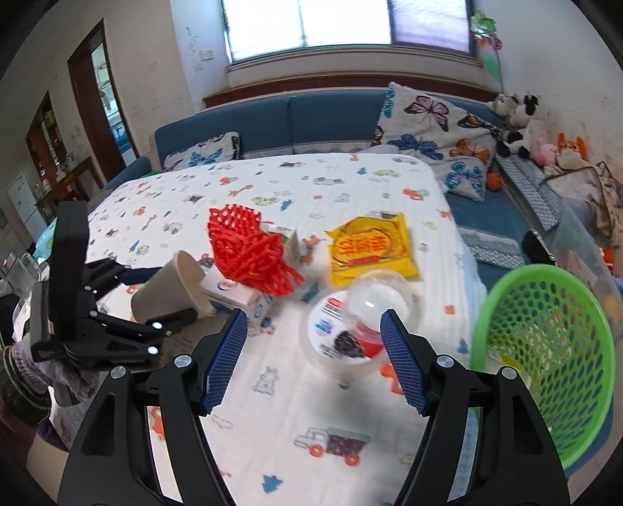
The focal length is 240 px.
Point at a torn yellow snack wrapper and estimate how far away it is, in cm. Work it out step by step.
Position in the image: (366, 243)
Edges: (329, 253), (409, 244)
Span in pixels = √((409 - 329)² + (253 - 244)²) = 81 px
Actual span ≈ 8.8 cm
Distance = focal length × actual span / span in pixels = 240 × 8.8 / 81 = 26.1 cm
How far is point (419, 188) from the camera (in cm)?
36.7
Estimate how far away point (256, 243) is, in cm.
17.9
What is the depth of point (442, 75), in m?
1.233
